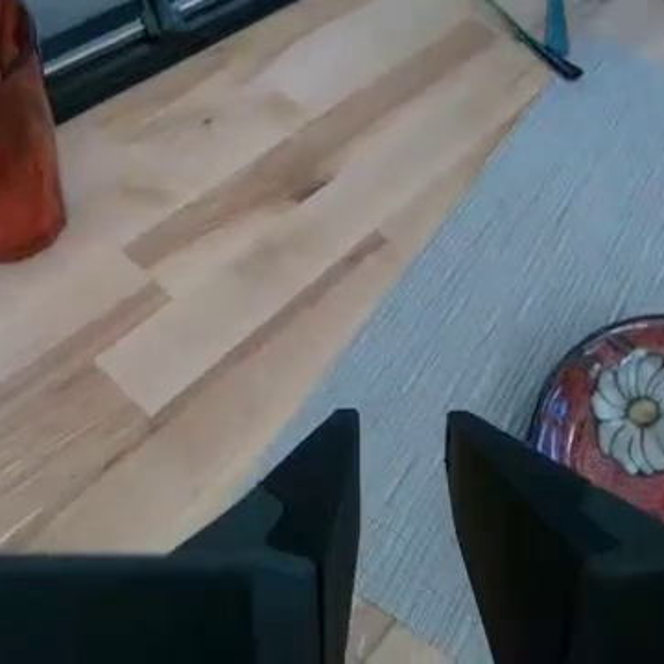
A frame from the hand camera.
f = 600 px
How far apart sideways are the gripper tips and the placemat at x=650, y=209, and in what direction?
right 19.9 cm

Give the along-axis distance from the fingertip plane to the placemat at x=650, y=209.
roughly 33.7 cm

